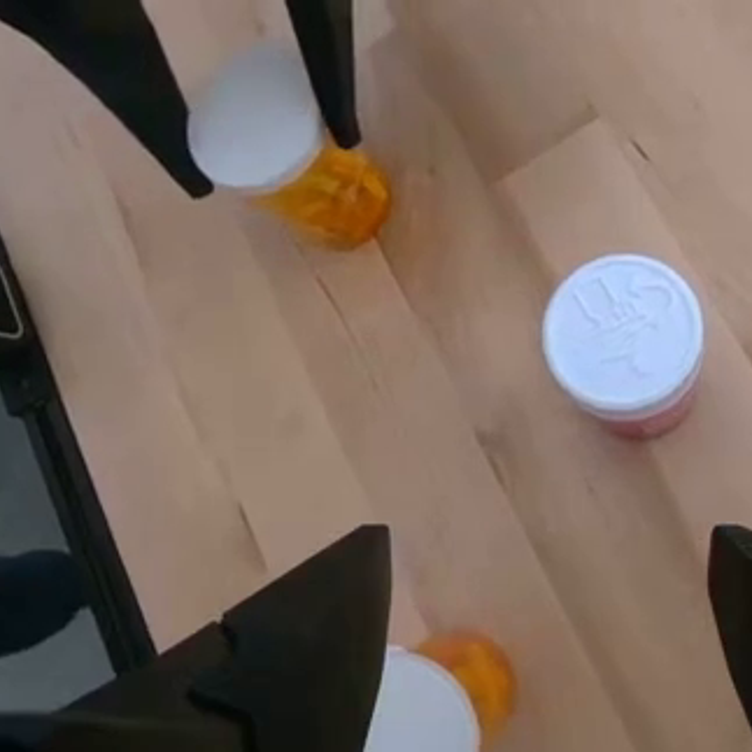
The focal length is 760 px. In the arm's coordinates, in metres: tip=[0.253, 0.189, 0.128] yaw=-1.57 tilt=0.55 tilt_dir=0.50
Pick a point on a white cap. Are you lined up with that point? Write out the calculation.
White cap: at (625, 327)
Spot straight below the gripper: (647, 530)
Offset right in the picture ≈ 0.002 m
Offset up in the picture ≈ 0.049 m
Picture right, in the arm's axes = (cos(yaw), sin(yaw)) = (cos(-1.57), sin(-1.57)) = (0.001, -1.000)
Picture up, in the arm's axes = (-sin(yaw), cos(yaw)) = (1.000, 0.001)
Move = offset right × picture right + offset up × picture up = 0.002 × (0.001, -1.000) + 0.049 × (1.000, 0.001) = (0.049, -0.002) m
New position = tip + move = (0.253, 0.189) + (0.049, -0.002) = (0.302, 0.187) m
Length of the move = √(0.049² + (-0.002)²) = 0.049 m
Lined up (within 0.02 m)? 0.049 ≥ 0.02, so no
